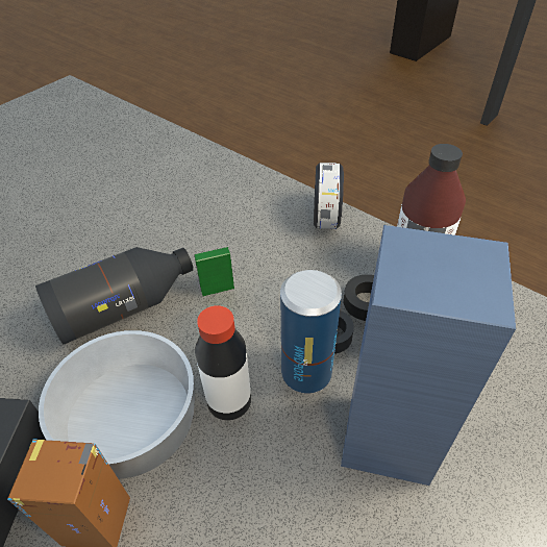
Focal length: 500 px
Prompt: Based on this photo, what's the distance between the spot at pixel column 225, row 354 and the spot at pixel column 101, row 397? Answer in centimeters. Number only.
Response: 17.1

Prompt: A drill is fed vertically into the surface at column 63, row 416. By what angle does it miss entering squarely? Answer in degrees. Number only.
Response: 78

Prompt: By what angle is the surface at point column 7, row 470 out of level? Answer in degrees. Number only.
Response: 90

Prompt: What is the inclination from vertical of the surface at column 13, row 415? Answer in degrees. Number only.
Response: 90

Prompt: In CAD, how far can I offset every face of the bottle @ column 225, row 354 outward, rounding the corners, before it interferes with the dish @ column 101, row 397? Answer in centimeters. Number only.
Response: 0.7

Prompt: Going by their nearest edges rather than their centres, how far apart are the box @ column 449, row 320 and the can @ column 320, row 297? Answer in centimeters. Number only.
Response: 2.7

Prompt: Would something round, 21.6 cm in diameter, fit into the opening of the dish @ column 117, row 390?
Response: no

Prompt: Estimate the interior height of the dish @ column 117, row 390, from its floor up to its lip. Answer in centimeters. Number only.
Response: 4.6

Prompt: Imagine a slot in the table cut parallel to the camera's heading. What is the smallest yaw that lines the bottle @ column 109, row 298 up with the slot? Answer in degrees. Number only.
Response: 60

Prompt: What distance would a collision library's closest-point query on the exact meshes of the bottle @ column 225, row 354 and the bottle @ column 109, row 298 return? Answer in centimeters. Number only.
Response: 11.7

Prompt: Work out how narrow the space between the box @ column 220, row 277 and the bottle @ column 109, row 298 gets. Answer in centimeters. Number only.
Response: 0.7

